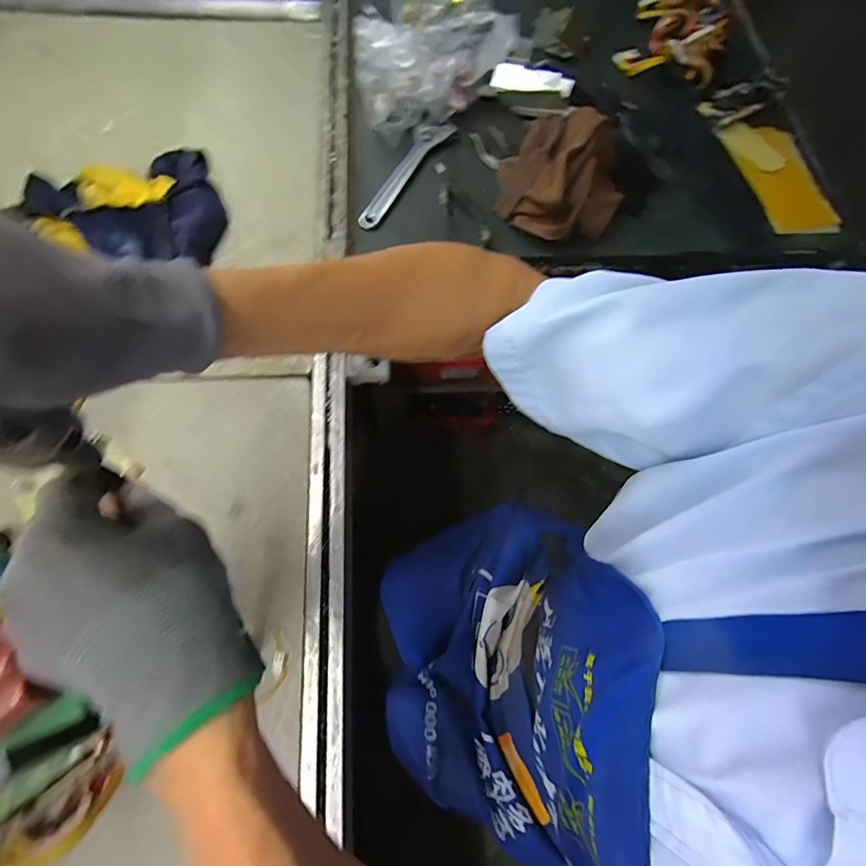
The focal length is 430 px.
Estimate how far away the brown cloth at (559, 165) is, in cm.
61.5
